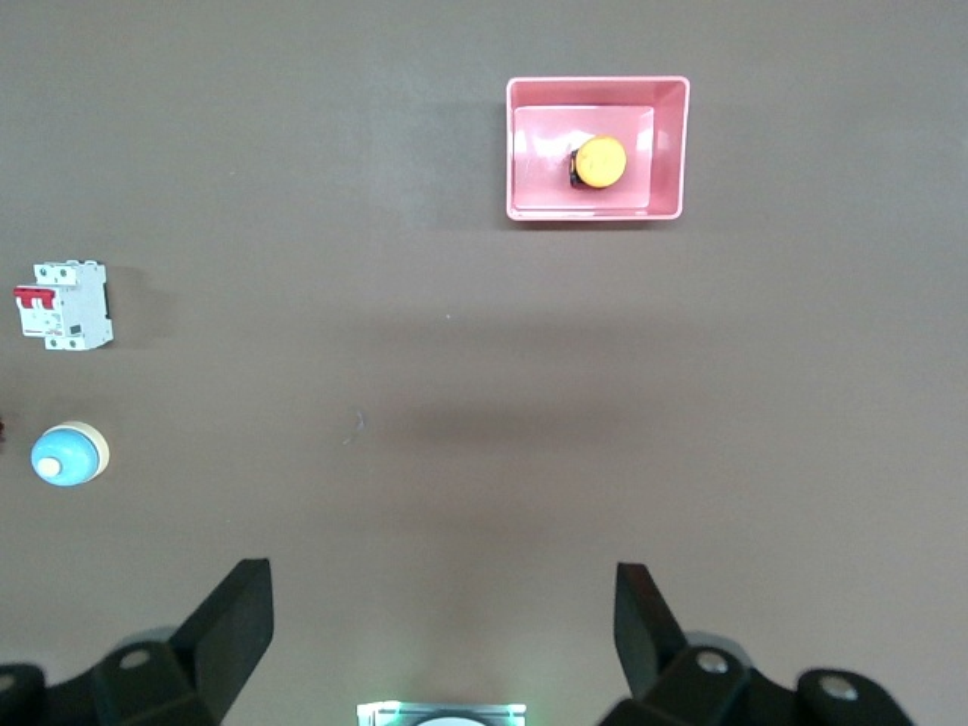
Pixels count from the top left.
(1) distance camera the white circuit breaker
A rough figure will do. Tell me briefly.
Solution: 504 millimeters or so.
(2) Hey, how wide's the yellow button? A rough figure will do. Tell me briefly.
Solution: 39 millimeters
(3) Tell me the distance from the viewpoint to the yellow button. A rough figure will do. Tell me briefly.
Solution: 456 millimeters from the camera.
